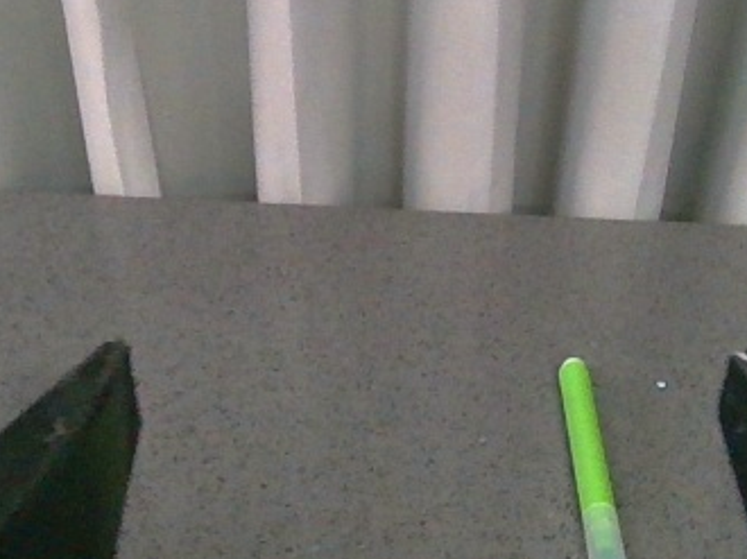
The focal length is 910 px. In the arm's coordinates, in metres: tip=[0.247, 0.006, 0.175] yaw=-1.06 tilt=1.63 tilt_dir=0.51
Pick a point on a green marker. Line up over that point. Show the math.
Green marker: pixel (582, 428)
Spot straight below the gripper: below the image
Offset right in the image ≈ 0.103 m
Offset up in the image ≈ 0.255 m
Image right, in the arm's axes = (cos(yaw), sin(yaw)) = (cos(-1.06), sin(-1.06)) = (0.489, -0.872)
Image up, in the arm's axes = (-sin(yaw), cos(yaw)) = (0.872, 0.489)
Move = offset right * image right + offset up * image up = 0.103 * (0.489, -0.872) + 0.255 * (0.872, 0.489) = (0.273, 0.035) m
Goal = tip + move = (0.247, 0.006) + (0.273, 0.035) = (0.520, 0.041) m
Distance to move = sqrt(0.273^2 + 0.035^2) = 0.275 m
Lined up to begin with (within 0.02 m)? 0.275 >= 0.02, so no
